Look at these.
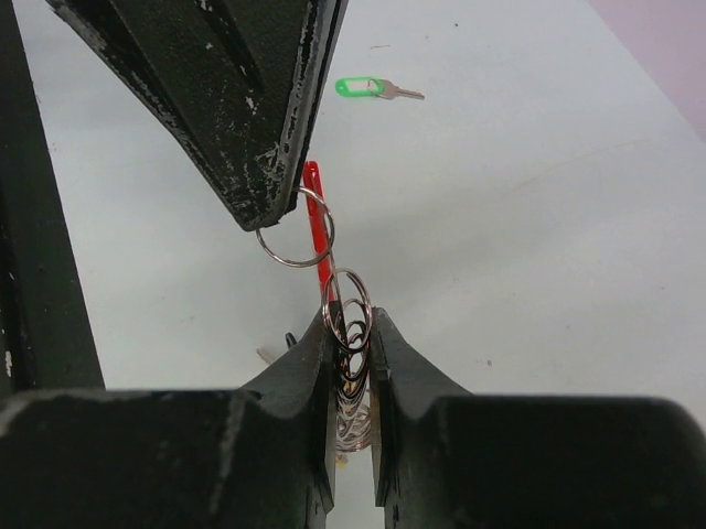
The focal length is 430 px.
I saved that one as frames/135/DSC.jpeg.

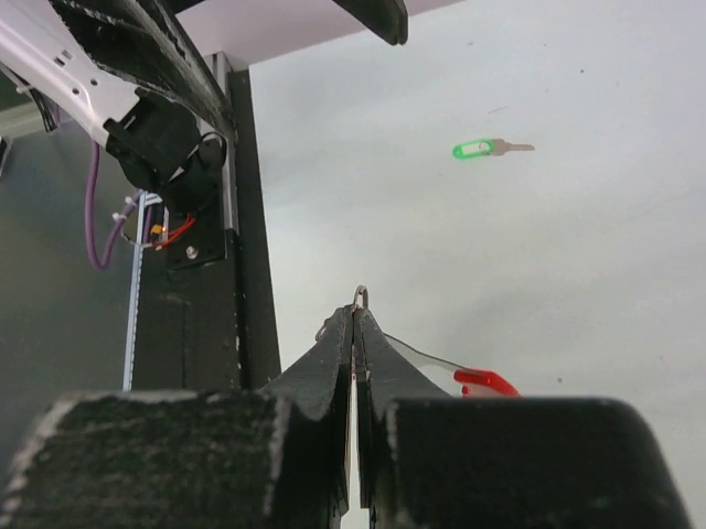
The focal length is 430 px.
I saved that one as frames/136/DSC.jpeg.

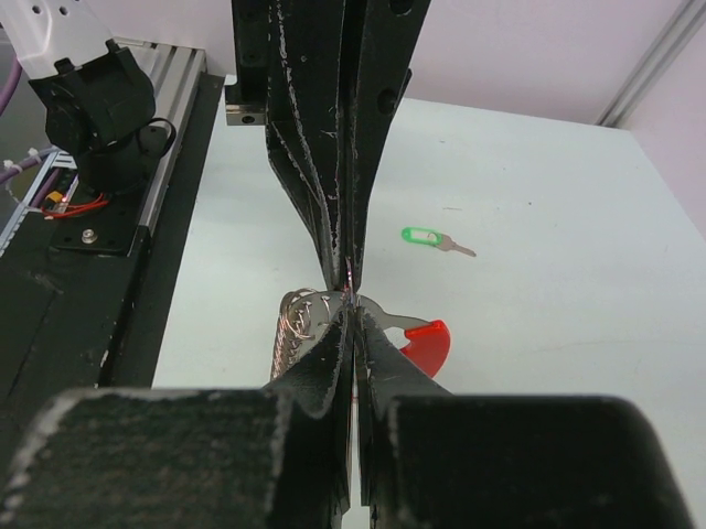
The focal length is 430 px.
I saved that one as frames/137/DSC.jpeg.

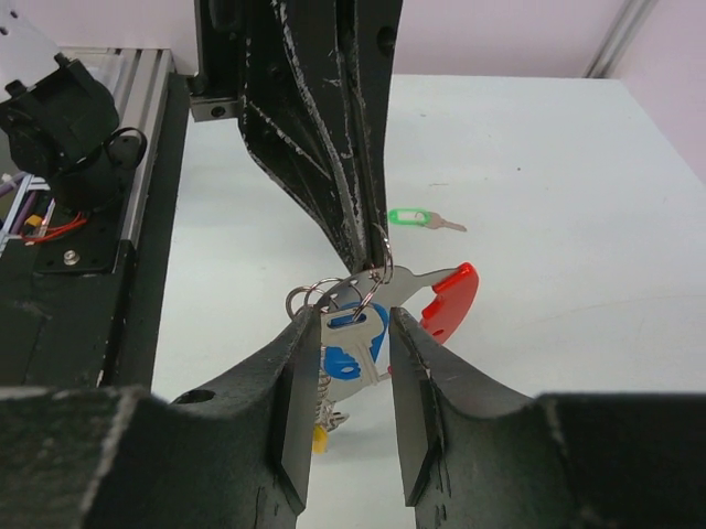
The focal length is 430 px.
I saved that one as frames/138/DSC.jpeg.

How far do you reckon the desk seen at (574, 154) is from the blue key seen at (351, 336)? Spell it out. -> fifty-five centimetres
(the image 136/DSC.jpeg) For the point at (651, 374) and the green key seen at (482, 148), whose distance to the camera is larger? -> the green key seen at (482, 148)
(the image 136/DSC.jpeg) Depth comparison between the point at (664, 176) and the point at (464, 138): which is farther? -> the point at (464, 138)
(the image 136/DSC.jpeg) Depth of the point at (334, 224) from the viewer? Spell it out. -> fifty-one centimetres
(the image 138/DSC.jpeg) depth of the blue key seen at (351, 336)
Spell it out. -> nineteen centimetres
